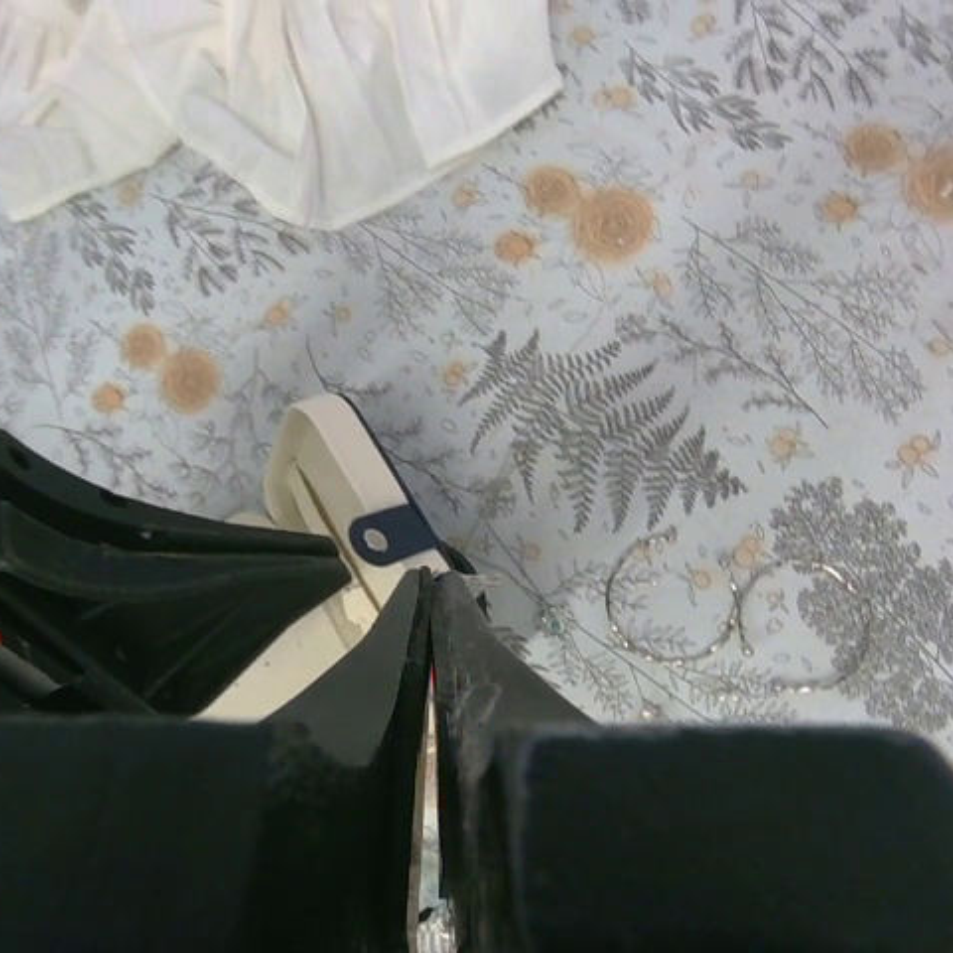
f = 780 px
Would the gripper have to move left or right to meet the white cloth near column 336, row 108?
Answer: left
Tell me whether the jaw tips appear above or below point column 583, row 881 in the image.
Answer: above
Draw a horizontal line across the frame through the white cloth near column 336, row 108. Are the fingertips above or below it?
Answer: below
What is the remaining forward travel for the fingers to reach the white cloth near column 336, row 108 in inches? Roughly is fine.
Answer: 15
